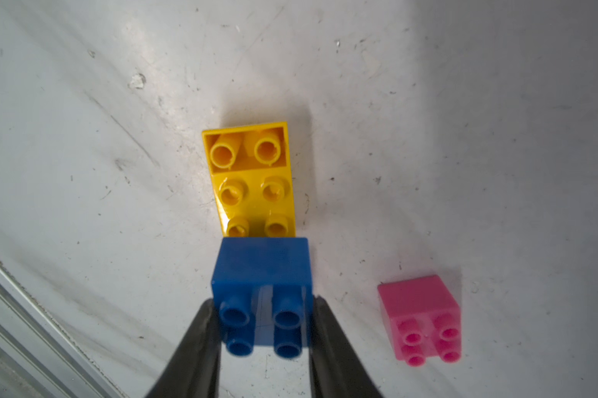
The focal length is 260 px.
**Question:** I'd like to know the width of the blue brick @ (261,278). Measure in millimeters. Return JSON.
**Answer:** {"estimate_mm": 32}

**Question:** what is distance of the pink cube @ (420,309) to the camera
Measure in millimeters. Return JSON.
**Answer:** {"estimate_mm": 125}

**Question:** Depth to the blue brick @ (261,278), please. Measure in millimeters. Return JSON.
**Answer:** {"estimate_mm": 82}

